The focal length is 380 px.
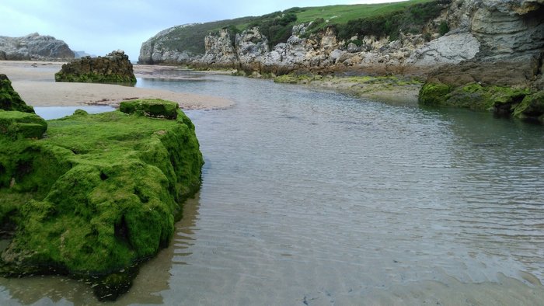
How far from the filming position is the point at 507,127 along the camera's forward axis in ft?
67.1

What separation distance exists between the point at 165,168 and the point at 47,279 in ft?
10.6

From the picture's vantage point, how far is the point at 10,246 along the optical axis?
5664 millimetres

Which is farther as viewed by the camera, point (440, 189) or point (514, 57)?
point (514, 57)

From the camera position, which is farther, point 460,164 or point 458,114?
point 458,114

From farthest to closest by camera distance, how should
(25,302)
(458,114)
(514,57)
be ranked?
1. (514,57)
2. (458,114)
3. (25,302)

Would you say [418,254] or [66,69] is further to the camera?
[66,69]

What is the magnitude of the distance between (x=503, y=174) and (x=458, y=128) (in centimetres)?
936

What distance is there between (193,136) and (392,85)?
35.4 m

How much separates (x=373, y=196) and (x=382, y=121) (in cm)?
1370

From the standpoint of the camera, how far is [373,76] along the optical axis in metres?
51.3

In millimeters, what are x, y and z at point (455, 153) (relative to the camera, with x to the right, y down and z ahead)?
(6809, 14, 14016)

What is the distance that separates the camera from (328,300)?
200 inches

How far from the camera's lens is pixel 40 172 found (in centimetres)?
692

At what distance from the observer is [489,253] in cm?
646

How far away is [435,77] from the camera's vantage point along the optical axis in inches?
1387

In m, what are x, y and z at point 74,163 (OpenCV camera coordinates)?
(-3.43, 0.18, 6.54)

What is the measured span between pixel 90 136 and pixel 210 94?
94.3ft

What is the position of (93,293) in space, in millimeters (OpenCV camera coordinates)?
(-2325, 1828, 4910)

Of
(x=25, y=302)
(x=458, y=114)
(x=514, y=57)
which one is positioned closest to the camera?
(x=25, y=302)

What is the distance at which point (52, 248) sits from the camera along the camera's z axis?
5.48 metres

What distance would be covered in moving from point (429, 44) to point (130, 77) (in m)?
38.1

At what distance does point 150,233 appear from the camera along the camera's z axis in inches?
234
